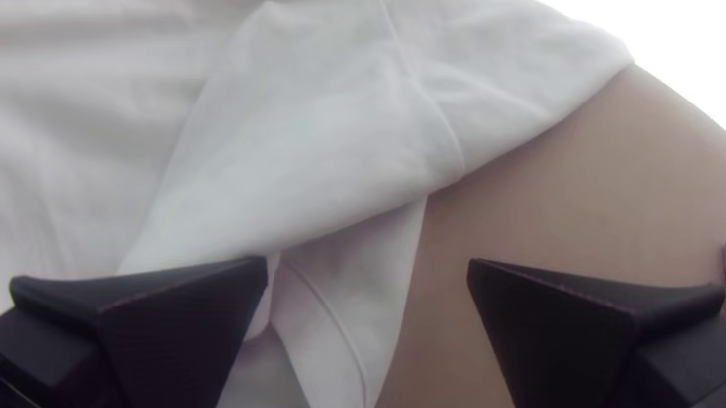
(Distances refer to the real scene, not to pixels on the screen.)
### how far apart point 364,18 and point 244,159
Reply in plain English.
A string stretched from point 364,18 to point 244,159 would measure 9.4 centimetres.

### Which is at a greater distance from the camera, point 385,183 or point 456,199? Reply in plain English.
Ranking point 385,183 and point 456,199 by depth, the farther comes out as point 456,199.

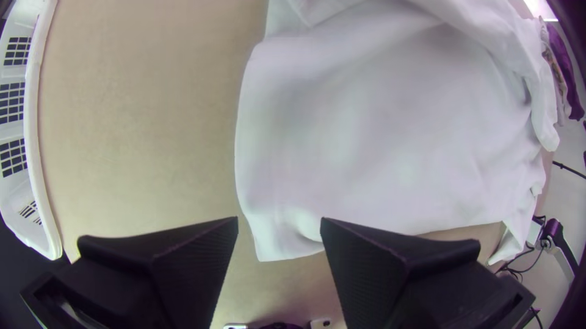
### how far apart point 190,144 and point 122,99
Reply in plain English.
A string stretched from point 190,144 to point 122,99 would measure 6.3 centimetres.

